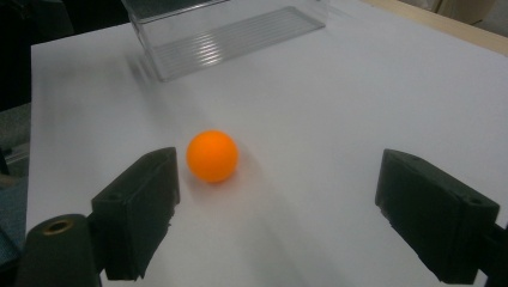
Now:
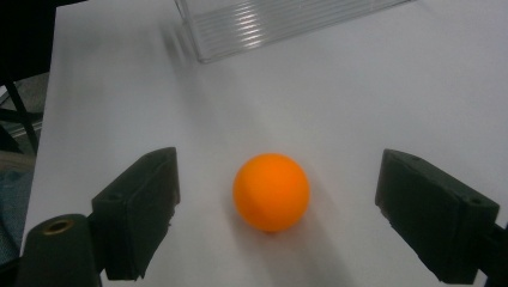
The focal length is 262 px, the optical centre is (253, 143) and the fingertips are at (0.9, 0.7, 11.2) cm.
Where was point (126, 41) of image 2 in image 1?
[97, 69]
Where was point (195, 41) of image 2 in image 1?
[156, 66]
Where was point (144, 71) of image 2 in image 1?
[115, 91]
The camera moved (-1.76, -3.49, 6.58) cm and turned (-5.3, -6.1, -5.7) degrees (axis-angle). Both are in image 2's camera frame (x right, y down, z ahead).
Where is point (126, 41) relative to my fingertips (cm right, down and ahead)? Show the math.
Match in image 1: (97, 69)
Lens distortion: small
With the camera's turn undone = (97, 69) rotated by (5.3, 6.1, 5.7) degrees = (137, 33)
Shift in x = 137 - 126 = 11 px
Pixels from centre = 137 - 253 = -116 px
Depth = (focal length · move right - pixels from centre · move ahead) / shift = (262 · (-1.76) - (-116) · 6.58) / 11 = (-461.12 - (-763.28)) / 11 = 302.16 / 11 = 27.5 cm
Right of the camera ≈ -13.5 cm
Down from the camera ≈ -10.9 cm
Offset = (right, down, depth) - fingertips = (-13.5, -10.9, 27.5) - (0.9, 0.7, 11.2) = (-14.4, -11.6, 16.3) cm
Between the fingers? no
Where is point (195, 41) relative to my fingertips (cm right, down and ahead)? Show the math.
Match in image 1: (156, 66)
Lens distortion: small
With the camera's turn undone = (156, 66) rotated by (5.3, 6.1, 5.7) degrees = (193, 34)
Shift in y = 34 - 41 = -7 px, too small to triangulate
Depth ≈ 23.2 cm
Right of the camera = (x - centre x) · depth / focal length = (195 - 253) · 23.2 / 262 = -5.1 cm
Down from the camera = (y - centre y) · depth / focal length = (41 - 143) · 23.2 / 262 = -9.0 cm
Offset = (right, down, depth) - fingertips = (-5.1, -9.0, 23.2) - (0.9, 0.7, 11.2) = (-6.0, -9.7, 12.0) cm
Between the fingers? no
